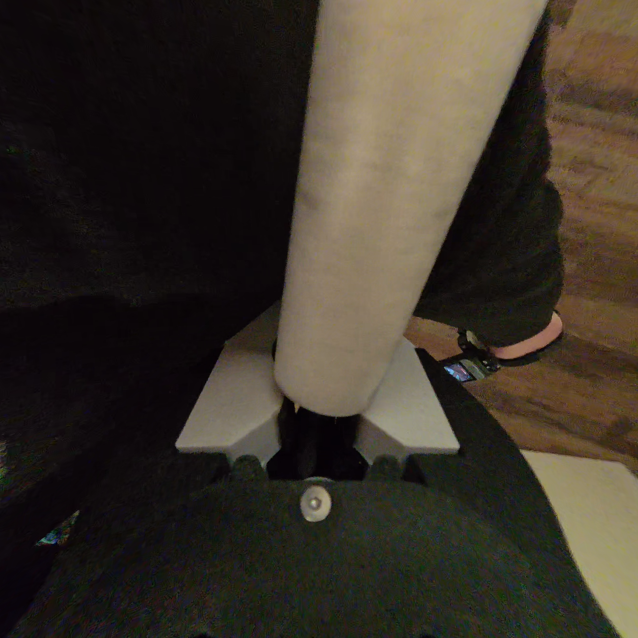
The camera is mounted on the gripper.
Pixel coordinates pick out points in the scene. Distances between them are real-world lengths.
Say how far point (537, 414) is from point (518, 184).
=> 172.9cm or so.
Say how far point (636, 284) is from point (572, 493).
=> 98.3cm or so.
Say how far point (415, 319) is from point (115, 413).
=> 138.4cm or so.
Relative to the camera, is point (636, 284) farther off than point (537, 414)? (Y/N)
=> N.
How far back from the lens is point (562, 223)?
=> Approximately 110.8cm.
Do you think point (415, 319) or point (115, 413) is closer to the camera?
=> Point (115, 413) is nearer.
